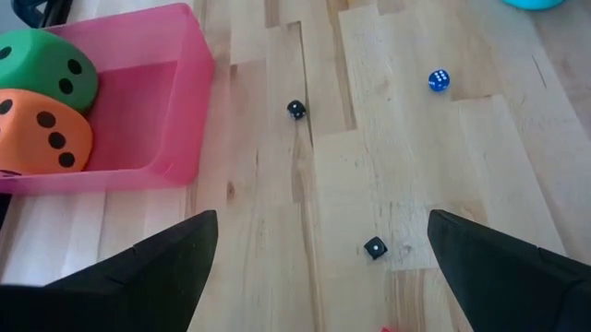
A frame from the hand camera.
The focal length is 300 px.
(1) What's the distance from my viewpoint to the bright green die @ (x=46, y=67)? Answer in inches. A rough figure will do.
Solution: 12 inches
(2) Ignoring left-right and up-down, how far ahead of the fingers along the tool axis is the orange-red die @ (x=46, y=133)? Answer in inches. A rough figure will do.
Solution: 7 inches
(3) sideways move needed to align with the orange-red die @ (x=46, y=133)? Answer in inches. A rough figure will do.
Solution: Left by 10 inches
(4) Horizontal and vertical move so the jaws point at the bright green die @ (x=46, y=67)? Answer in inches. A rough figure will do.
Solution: Left by 11 inches / up by 2 inches
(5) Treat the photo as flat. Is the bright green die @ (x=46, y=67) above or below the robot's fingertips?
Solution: Above
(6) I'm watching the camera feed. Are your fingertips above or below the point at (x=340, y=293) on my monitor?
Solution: Above
